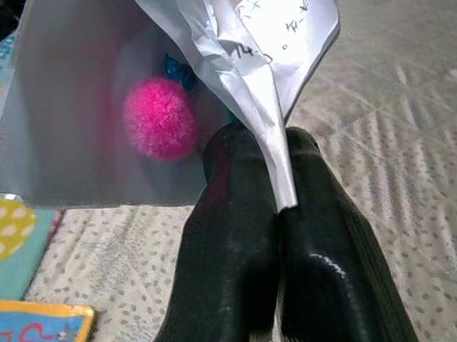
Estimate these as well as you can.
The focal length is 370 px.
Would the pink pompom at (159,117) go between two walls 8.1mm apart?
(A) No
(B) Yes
A
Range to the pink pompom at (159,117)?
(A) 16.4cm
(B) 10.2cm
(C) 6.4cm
B
